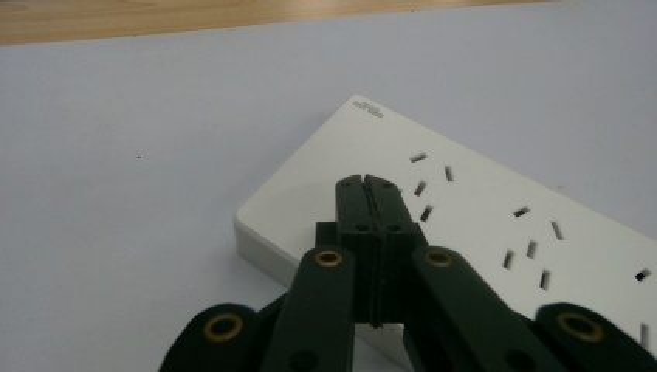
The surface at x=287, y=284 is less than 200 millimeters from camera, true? yes
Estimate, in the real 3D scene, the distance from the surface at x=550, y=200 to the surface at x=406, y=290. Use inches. ~3.7 inches
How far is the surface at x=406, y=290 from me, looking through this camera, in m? ~0.075 meters
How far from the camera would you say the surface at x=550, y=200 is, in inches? ~5.2 inches
